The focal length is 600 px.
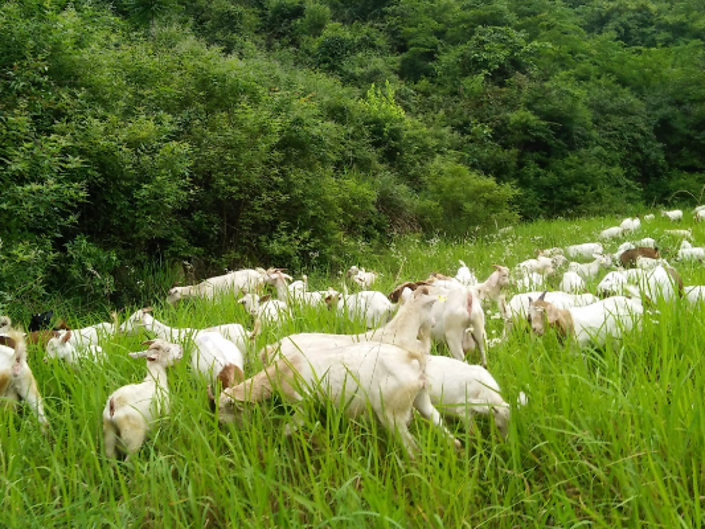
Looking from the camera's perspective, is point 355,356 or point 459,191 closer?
point 355,356

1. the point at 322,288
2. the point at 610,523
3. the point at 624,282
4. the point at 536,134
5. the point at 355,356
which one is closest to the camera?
the point at 610,523

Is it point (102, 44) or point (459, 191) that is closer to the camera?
point (102, 44)

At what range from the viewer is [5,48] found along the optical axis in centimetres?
787

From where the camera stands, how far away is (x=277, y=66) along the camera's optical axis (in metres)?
17.7

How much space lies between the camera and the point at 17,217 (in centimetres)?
677

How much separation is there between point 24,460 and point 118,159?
249 inches

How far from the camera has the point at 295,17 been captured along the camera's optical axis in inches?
1100

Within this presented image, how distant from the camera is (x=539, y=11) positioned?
27567 mm

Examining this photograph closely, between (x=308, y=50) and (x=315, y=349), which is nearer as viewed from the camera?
(x=315, y=349)

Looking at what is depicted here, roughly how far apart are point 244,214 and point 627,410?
9.56 metres

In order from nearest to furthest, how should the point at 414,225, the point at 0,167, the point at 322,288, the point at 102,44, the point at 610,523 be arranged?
1. the point at 610,523
2. the point at 0,167
3. the point at 322,288
4. the point at 102,44
5. the point at 414,225

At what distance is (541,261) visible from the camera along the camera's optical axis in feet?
27.1

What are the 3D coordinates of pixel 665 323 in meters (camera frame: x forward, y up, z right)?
(3.38, -0.34, 1.79)

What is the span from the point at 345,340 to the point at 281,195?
8780 millimetres

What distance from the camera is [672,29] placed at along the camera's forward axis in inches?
1233

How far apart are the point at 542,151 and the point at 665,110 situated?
6805 millimetres

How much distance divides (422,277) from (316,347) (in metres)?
5.76

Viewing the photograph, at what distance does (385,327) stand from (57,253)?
18.7ft

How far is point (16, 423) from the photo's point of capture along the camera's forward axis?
3066 millimetres

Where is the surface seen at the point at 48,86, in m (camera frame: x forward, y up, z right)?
(8.29, 2.46, -4.21)

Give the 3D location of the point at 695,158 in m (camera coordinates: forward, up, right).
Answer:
(24.48, 4.41, 14.20)

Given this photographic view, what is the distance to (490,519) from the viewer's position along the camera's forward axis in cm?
201
